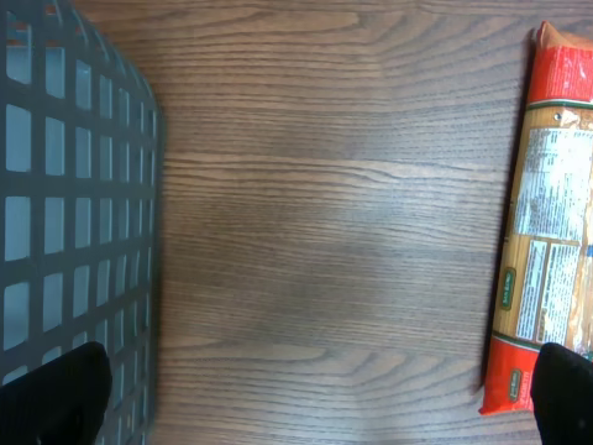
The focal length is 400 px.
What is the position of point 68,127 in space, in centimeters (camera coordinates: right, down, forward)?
(-12.2, -5.1, 22.0)

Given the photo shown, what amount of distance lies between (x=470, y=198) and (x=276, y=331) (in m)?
0.202

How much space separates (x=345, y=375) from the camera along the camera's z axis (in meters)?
0.349

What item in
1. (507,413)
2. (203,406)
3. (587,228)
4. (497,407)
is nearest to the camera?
(587,228)

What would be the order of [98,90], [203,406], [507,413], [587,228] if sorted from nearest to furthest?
[98,90]
[587,228]
[507,413]
[203,406]

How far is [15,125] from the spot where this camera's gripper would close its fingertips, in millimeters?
171

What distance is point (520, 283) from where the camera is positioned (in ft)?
0.978

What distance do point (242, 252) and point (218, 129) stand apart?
11.0cm

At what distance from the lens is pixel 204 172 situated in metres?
0.359

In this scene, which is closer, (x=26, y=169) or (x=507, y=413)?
(x=26, y=169)

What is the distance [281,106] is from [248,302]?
0.173 metres

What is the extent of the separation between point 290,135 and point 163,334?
21.3cm

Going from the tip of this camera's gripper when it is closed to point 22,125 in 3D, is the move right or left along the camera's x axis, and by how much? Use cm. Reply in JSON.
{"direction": "left", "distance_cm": 12.6}

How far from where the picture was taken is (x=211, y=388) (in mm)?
367

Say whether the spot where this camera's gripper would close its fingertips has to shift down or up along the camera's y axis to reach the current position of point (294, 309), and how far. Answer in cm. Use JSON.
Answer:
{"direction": "down", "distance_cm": 4.2}

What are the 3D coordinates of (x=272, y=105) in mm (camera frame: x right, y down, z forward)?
(-20, -100, 347)

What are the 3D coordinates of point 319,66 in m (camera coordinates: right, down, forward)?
(0.020, -0.133, 0.340)

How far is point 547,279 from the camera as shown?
0.287 meters

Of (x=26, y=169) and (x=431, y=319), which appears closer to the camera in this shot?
(x=26, y=169)

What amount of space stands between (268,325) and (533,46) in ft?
1.058

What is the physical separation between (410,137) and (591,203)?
0.142 m

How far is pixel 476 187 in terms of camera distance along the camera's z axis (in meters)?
0.327

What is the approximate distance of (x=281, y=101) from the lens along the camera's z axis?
0.346 meters

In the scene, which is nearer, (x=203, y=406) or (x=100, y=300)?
(x=100, y=300)

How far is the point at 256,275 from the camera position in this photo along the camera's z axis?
0.356 meters

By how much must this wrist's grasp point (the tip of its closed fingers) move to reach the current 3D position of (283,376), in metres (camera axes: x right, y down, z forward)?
(-0.015, 0.103, 0.262)

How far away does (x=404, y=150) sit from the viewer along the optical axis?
334 millimetres
